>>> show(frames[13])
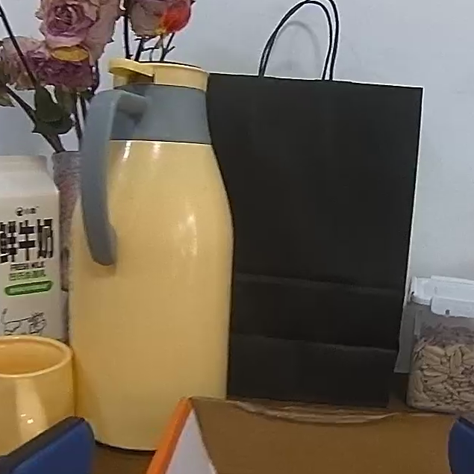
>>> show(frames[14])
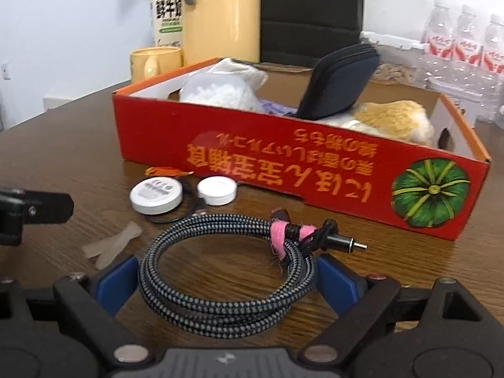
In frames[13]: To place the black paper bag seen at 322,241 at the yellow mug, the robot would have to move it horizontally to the left in the image.
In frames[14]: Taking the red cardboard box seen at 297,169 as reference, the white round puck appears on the left side in the photo.
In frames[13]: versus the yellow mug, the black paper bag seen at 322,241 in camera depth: farther
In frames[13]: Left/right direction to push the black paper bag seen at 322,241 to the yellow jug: left.
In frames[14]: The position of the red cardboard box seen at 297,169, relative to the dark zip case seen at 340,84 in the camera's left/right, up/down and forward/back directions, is 0.042 meters to the left, 0.072 meters down and 0.010 meters back.
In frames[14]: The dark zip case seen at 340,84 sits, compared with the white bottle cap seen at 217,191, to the right in the photo.
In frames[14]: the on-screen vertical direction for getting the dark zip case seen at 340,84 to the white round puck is down
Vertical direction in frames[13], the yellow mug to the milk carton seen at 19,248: up.
